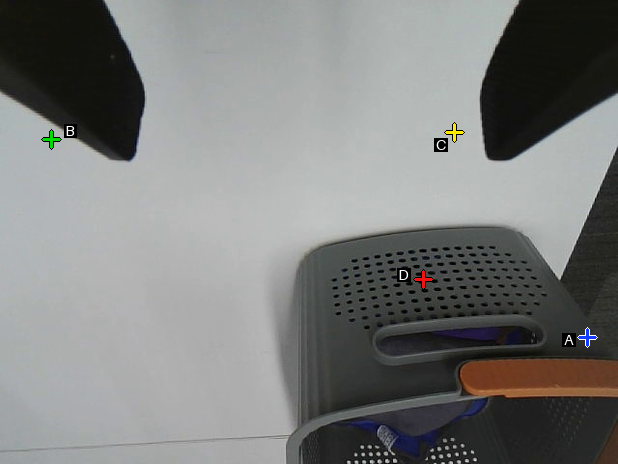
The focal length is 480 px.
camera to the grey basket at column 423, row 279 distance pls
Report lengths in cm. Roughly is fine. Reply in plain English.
Measured from the camera, the grey basket at column 423, row 279 is 38 cm away.
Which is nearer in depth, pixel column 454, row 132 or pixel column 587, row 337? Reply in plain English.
In the comparison between pixel column 454, row 132 and pixel column 587, row 337, the closer to the camera is pixel column 587, row 337.
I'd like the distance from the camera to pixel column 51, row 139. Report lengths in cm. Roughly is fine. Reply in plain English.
Looking through the camera, pixel column 51, row 139 is about 37 cm away.
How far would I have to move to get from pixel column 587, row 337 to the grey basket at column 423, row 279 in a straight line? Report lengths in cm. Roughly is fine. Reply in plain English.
Taking depth into account, pixel column 587, row 337 and the grey basket at column 423, row 279 are 12 cm apart.
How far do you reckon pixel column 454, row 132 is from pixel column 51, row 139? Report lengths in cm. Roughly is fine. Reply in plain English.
Going straight from pixel column 454, row 132 to pixel column 51, row 139 covers 31 cm.
